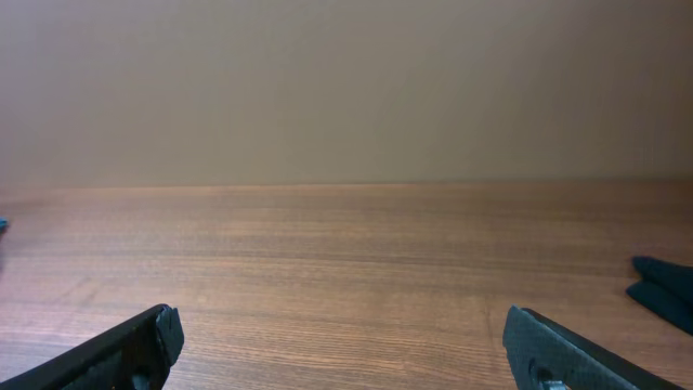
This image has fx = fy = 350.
From the jaws, how far left or right is the dark fabric located at (663, 293)? A rough figure will do. Reply in plain English. -> Close to 12 inches to the right.
how far forward must the claw go to be level with the dark fabric located at (663, 293)
A rough figure will do. Reply in plain English. -> 8 inches from the fingertips.
